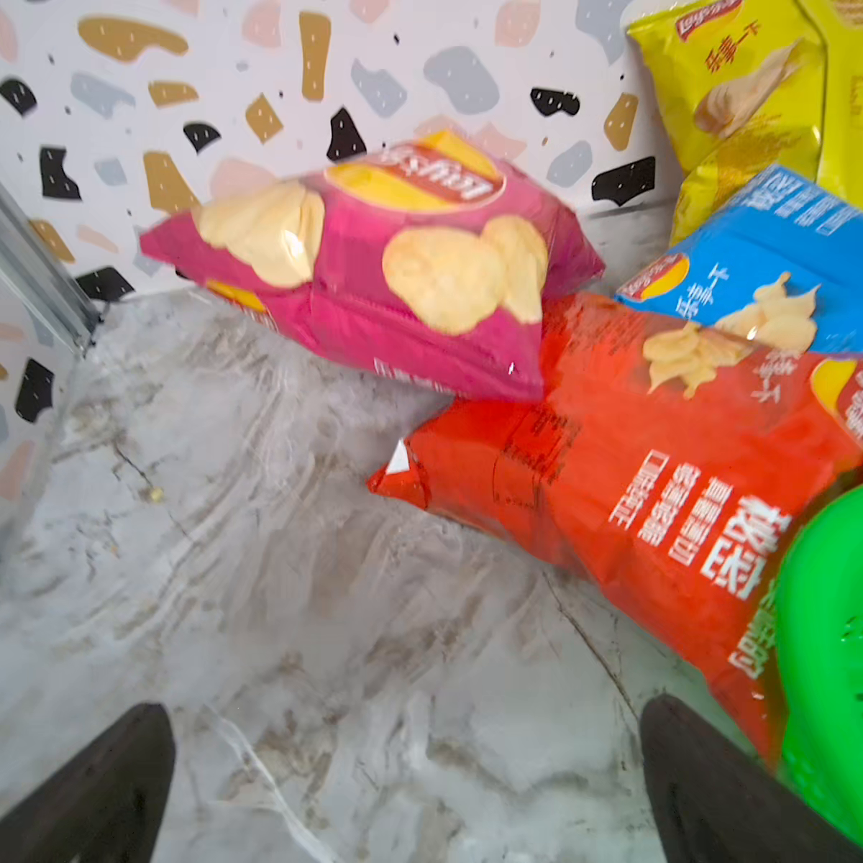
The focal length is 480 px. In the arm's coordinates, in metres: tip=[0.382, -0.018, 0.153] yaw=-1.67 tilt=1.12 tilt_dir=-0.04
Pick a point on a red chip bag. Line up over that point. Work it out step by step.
Red chip bag: at (688, 441)
Where the gripper would land: (446, 784)
Offset right in the image ≈ 0.105 m
Offset up in the image ≈ 0.097 m
Image right, in the arm's axes = (cos(yaw), sin(yaw)) = (cos(-1.67), sin(-1.67)) = (-0.099, -0.995)
Image up, in the arm's axes = (-sin(yaw), cos(yaw)) = (0.995, -0.099)
Move = offset right * image right + offset up * image up = 0.105 * (-0.099, -0.995) + 0.097 * (0.995, -0.099) = (0.086, -0.114) m
Target = tip + move = (0.382, -0.018) + (0.086, -0.114) = (0.468, -0.132) m
Length of the move = sqrt(0.086^2 + (-0.114)^2) = 0.143 m
Lined up before moving (within 0.02 m)? 0.143 >= 0.02, so no
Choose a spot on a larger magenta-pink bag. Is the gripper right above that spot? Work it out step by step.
Larger magenta-pink bag: at (400, 259)
Where the gripper would land: (446, 784)
Offset right in the image ≈ -0.003 m
Offset up in the image ≈ 0.172 m
Image right, in the arm's axes = (cos(yaw), sin(yaw)) = (cos(-1.67), sin(-1.67)) = (-0.099, -0.995)
Image up, in the arm's axes = (-sin(yaw), cos(yaw)) = (0.995, -0.099)
Move = offset right * image right + offset up * image up = -0.003 * (-0.099, -0.995) + 0.172 * (0.995, -0.099) = (0.171, -0.014) m
Target = tip + move = (0.382, -0.018) + (0.171, -0.014) = (0.553, -0.032) m
Length of the move = sqrt(0.171^2 + (-0.014)^2) = 0.172 m
Lined up (within 0.02 m)? 0.172 >= 0.02, so no
